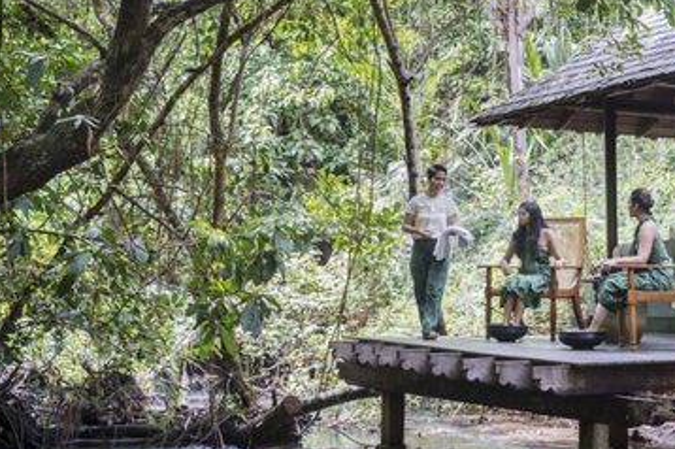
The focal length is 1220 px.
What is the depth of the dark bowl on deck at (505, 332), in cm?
891.4
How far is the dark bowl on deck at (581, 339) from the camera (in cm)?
799.2
